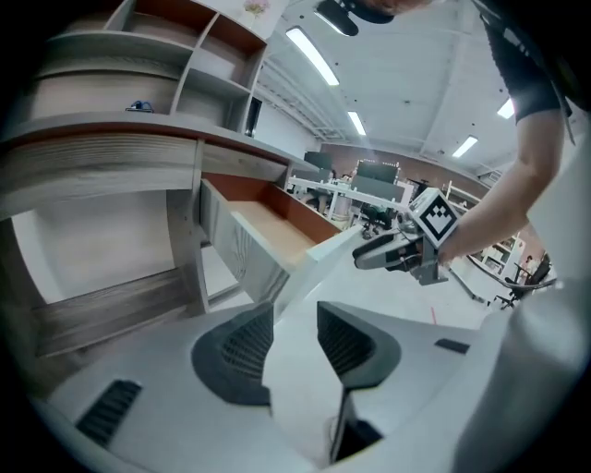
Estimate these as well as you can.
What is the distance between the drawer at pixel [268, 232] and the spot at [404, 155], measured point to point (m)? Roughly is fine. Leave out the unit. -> 5.1
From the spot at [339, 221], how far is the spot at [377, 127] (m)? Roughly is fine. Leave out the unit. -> 3.0
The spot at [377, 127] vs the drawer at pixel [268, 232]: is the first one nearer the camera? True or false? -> False
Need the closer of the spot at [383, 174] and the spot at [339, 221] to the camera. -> spot at [383, 174]
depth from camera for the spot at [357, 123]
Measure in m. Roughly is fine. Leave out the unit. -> 2.6
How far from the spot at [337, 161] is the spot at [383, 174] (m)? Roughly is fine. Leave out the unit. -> 3.1
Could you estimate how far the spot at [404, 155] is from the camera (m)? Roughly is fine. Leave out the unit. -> 3.3
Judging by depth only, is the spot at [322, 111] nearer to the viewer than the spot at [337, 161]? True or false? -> True
